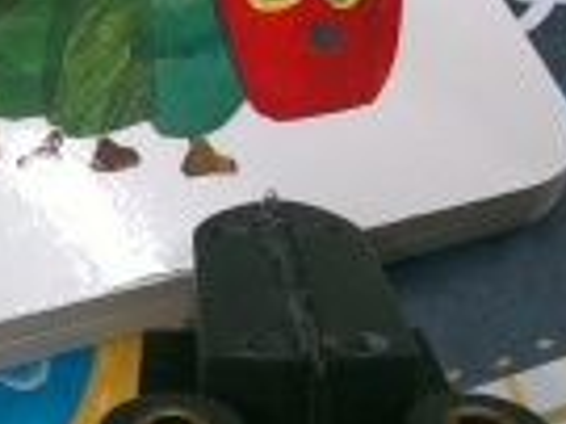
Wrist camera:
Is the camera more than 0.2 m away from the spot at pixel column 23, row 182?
No.
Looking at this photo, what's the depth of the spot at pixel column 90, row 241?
0.095 m.
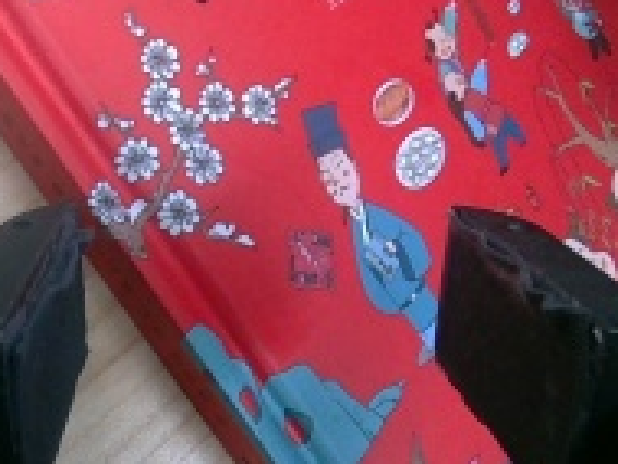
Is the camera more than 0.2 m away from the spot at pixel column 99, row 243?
No.
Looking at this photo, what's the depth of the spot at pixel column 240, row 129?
0.120 m.
